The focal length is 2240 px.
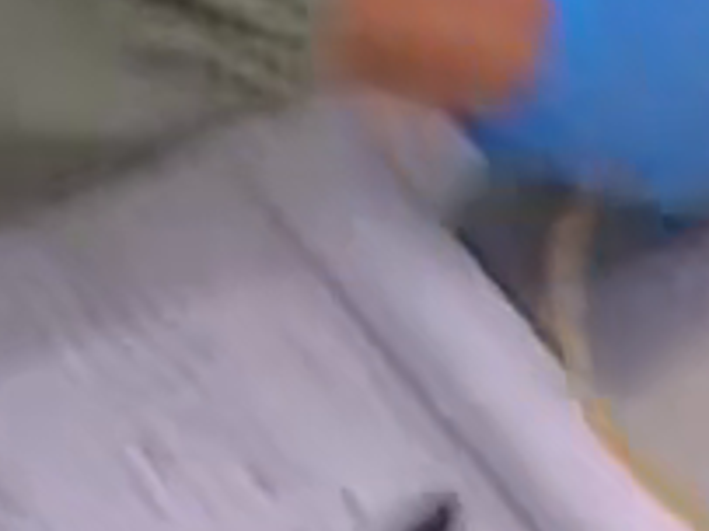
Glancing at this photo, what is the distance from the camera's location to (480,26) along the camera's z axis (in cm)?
50.0

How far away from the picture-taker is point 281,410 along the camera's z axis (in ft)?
1.88

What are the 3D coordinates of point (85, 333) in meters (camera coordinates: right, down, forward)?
(-0.069, 0.018, 0.578)

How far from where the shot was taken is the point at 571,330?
57.4 cm

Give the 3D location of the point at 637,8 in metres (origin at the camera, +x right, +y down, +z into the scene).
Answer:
(0.071, -0.064, 0.568)

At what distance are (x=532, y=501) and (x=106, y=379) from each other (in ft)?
0.37

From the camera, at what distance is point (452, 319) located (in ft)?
1.89

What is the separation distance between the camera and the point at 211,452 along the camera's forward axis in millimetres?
571

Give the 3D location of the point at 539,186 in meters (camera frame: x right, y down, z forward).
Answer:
(0.047, -0.020, 0.569)

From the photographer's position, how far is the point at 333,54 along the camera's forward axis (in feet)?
1.63

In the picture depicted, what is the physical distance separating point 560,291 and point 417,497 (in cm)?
6.4

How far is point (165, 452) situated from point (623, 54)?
0.15 metres

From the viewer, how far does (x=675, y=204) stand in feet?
1.93

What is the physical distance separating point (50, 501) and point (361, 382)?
8.5 centimetres

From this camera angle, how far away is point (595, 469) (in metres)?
0.57

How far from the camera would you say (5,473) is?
56.8cm

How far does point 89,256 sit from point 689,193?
157 mm

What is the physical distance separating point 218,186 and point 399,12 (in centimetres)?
10.4
